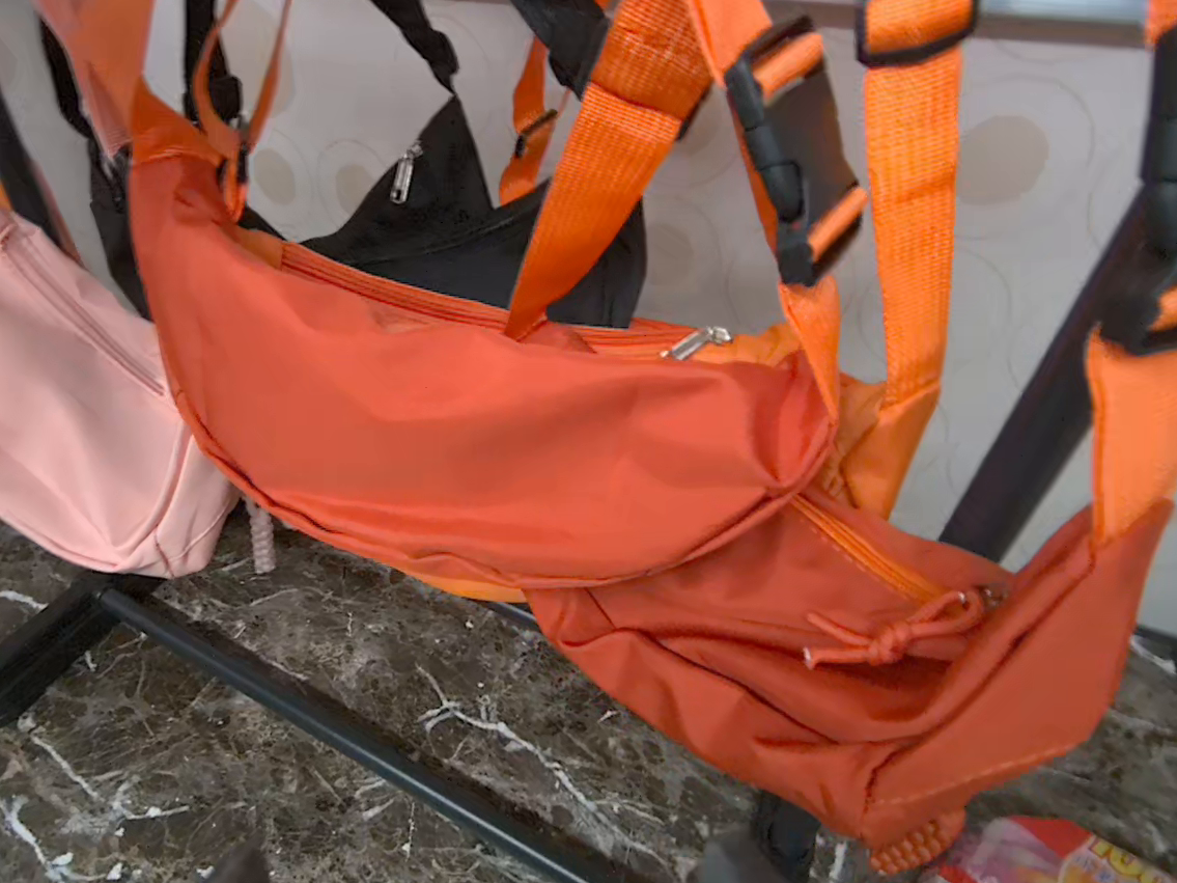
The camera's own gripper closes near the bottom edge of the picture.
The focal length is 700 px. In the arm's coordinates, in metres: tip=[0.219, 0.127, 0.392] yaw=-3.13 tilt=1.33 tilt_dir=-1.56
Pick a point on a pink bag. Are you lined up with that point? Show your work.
Pink bag: at (34, 402)
Going straight down, the gripper lands: below the picture
Error right in the picture ~ -0.271 m
Error up in the picture ~ 0.299 m
Picture right, in the arm's axes = (cos(yaw), sin(yaw)) = (cos(-3.13), sin(-3.13)) = (-1.000, -0.012)
Picture up, in the arm's axes = (-sin(yaw), cos(yaw)) = (0.012, -1.000)
Move = error right * picture right + error up * picture up = -0.271 * (-1.000, -0.012) + 0.299 * (0.012, -1.000) = (0.275, -0.296) m
Target = tip + move = (0.219, 0.127) + (0.275, -0.296) = (0.494, -0.169) m
Length of the move = sqrt(0.275**2 + (-0.296)**2) = 0.404 m
Lined up (within 0.02 m)? 0.404 >= 0.02, so no
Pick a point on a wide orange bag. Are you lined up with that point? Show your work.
Wide orange bag: at (465, 422)
Going straight down, the gripper lands: below the picture
Error right in the picture ~ -0.010 m
Error up in the picture ~ 0.178 m
Picture right, in the arm's axes = (cos(yaw), sin(yaw)) = (cos(-3.13), sin(-3.13)) = (-1.000, -0.012)
Picture up, in the arm's axes = (-sin(yaw), cos(yaw)) = (0.012, -1.000)
Move = error right * picture right + error up * picture up = -0.010 * (-1.000, -0.012) + 0.178 * (0.012, -1.000) = (0.012, -0.178) m
Target = tip + move = (0.219, 0.127) + (0.012, -0.178) = (0.231, -0.051) m
Length of the move = sqrt(0.012**2 + (-0.178)**2) = 0.178 m
Lined up (within 0.02 m)? 0.178 >= 0.02, so no
